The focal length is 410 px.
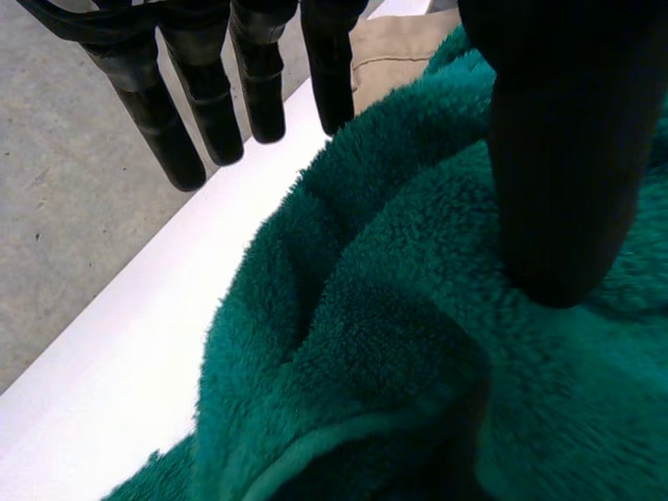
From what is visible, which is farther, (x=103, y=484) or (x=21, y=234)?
(x=21, y=234)

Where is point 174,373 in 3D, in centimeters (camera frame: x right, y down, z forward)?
(-14.0, 10.4, 35.7)

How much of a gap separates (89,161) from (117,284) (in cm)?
15.9

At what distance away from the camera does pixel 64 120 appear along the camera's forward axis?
0.489 m

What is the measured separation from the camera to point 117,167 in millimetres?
531

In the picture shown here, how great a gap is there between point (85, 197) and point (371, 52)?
42.8 centimetres

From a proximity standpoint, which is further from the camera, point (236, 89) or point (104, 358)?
point (236, 89)

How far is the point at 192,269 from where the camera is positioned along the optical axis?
457mm

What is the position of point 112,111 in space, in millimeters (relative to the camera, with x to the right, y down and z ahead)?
(-283, -182, 517)

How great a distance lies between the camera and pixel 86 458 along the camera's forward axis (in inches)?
13.20

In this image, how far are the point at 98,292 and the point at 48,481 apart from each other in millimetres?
253

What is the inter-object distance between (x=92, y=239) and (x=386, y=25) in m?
0.454

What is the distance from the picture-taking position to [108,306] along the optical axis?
49.6 cm

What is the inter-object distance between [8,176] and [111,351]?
0.791 feet

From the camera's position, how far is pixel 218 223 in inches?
19.65

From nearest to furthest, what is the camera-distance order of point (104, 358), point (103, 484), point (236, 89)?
point (103, 484) < point (104, 358) < point (236, 89)

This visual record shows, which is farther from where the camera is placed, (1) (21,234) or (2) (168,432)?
(1) (21,234)

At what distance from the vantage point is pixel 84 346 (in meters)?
0.458

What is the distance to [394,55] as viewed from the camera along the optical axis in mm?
259

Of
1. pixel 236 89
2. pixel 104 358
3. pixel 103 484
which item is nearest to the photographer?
pixel 103 484

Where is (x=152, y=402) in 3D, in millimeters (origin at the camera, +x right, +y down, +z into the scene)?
(-154, 126, 344)

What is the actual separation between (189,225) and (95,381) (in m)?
0.214

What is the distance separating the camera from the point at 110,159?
1.721ft
